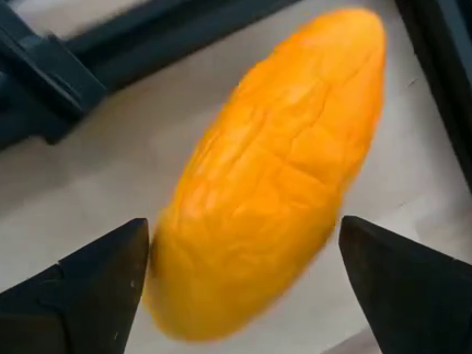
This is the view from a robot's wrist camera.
gripper move toward the orange oval fruit	right: 2 mm, up: 19 mm, back: 7 mm
